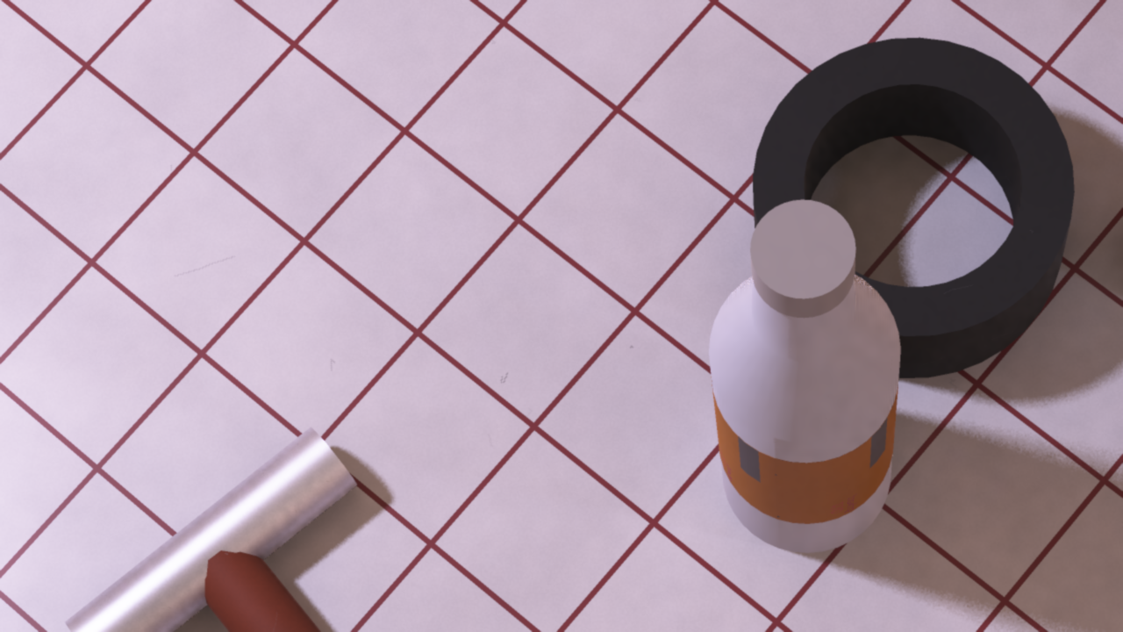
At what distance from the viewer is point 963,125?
3.622 feet

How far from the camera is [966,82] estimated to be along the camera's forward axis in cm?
108.1

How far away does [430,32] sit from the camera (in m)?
1.16

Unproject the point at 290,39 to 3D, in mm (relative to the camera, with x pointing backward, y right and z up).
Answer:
(-1161, -103, 105)

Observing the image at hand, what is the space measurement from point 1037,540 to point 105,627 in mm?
327

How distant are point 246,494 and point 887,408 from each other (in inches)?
9.58

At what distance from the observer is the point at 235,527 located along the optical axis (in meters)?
1.07

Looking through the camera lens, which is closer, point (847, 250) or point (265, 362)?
point (847, 250)

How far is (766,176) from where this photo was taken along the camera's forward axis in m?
1.08

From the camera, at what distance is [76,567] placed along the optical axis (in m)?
1.10

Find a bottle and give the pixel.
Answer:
(804, 384)

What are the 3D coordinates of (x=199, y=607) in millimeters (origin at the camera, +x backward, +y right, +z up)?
(-1077, -127, -103)

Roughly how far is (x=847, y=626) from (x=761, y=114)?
196 mm

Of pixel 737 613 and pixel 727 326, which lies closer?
pixel 727 326

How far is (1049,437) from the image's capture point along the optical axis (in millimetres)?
1087

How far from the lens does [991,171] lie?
1.12m

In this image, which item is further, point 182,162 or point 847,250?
point 182,162

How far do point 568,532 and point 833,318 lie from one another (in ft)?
0.74
